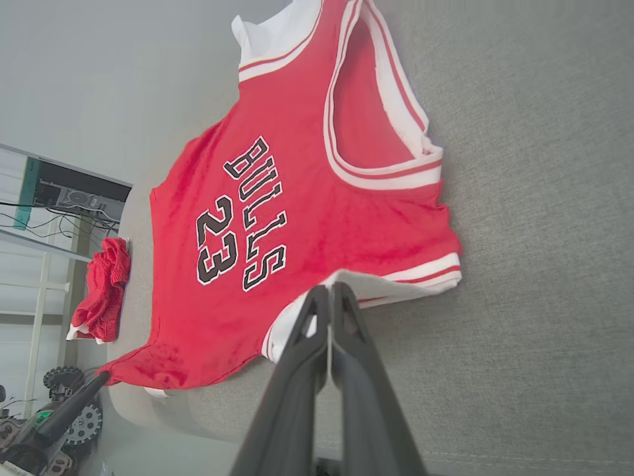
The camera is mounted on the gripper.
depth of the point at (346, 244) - 240mm.
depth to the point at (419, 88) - 227mm.
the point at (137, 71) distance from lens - 764mm.
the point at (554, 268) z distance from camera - 153mm.
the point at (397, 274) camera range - 205mm.
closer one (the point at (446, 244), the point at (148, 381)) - The point at (446, 244).
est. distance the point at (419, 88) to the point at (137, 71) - 766mm.
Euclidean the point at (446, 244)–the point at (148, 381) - 335mm.
